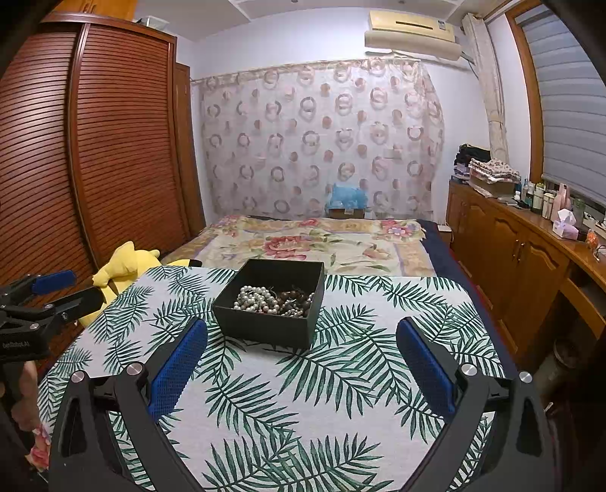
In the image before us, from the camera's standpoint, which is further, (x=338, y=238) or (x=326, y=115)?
(x=326, y=115)

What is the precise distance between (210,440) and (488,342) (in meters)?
0.365

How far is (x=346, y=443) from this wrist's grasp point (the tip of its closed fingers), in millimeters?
153

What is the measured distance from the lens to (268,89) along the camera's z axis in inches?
68.87

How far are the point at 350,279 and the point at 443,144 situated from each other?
2033mm

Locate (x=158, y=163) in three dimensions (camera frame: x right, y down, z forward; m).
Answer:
(-0.814, -0.522, 1.068)

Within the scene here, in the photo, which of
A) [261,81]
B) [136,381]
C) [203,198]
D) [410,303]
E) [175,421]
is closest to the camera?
[136,381]

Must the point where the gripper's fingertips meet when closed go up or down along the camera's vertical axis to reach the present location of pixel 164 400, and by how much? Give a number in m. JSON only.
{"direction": "down", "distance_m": 0.017}

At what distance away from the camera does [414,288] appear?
369 millimetres

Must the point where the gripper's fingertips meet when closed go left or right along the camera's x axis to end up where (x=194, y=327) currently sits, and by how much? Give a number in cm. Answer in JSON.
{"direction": "left", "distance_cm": 5.2}

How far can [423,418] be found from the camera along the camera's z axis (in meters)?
0.172

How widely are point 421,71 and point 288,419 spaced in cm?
242.7

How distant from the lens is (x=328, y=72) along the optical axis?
5.235ft

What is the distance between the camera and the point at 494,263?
1116 mm

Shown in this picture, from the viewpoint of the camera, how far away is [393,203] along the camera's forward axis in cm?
199.6

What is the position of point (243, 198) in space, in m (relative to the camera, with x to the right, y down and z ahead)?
(-0.593, -0.576, 2.277)

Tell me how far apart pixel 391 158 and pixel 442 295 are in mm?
1849

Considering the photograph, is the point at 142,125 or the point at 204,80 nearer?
the point at 142,125

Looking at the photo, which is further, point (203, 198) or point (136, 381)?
point (203, 198)

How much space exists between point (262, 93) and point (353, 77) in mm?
841

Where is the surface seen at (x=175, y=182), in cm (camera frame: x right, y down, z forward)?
(-78.3, -45.2, 124.4)

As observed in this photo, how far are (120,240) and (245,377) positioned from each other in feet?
3.387

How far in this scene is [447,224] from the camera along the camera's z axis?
76.34 inches

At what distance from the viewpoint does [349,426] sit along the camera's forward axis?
0.182 m

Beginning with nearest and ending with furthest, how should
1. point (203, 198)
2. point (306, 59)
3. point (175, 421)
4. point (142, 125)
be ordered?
point (175, 421) < point (142, 125) < point (306, 59) < point (203, 198)

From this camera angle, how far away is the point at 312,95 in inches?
67.92

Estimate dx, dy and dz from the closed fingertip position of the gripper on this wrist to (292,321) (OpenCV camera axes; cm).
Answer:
(-1.1, 3.9, 12.9)
